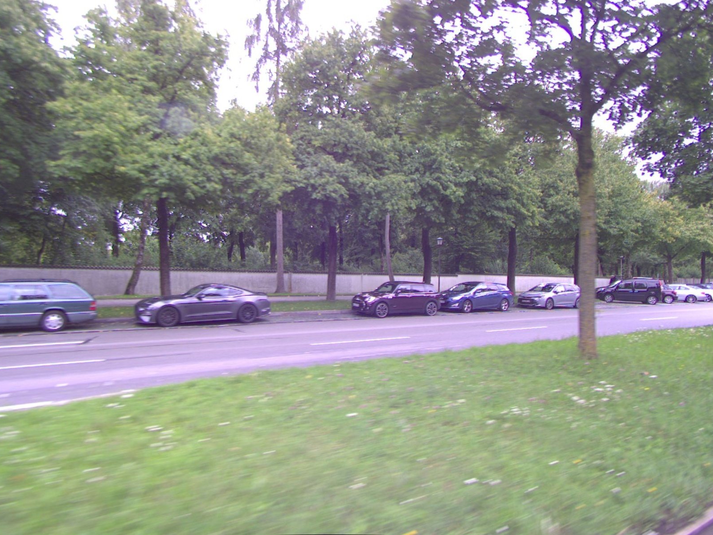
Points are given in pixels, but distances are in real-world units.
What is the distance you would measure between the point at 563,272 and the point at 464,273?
56.2 feet

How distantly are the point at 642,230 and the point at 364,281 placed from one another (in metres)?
20.9

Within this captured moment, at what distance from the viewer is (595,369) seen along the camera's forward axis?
18.8 feet

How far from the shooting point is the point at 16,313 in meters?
11.9

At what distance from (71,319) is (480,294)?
17647 mm

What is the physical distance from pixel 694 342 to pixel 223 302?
12.9 metres

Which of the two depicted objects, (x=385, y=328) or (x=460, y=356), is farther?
(x=385, y=328)

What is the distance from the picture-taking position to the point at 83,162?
12.5 m

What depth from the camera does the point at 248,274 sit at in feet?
102

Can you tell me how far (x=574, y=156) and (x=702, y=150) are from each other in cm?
1105

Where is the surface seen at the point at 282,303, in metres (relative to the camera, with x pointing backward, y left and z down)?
(-19.73, 3.35, 1.58)

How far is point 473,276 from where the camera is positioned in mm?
44737

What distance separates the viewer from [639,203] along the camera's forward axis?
103 ft

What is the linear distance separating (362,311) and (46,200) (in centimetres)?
2426

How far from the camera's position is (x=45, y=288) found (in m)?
12.4

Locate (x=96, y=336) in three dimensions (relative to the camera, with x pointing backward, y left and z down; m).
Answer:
(-10.84, 6.65, 1.69)

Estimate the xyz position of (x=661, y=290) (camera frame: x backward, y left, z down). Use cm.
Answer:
(-3512, -2345, 175)

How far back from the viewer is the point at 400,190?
1969cm

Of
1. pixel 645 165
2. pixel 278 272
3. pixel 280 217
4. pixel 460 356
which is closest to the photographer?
pixel 460 356

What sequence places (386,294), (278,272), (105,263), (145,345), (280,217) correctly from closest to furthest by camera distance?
1. (145,345)
2. (386,294)
3. (105,263)
4. (278,272)
5. (280,217)

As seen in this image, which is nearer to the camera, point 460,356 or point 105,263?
point 460,356

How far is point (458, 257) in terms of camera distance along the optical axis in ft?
148
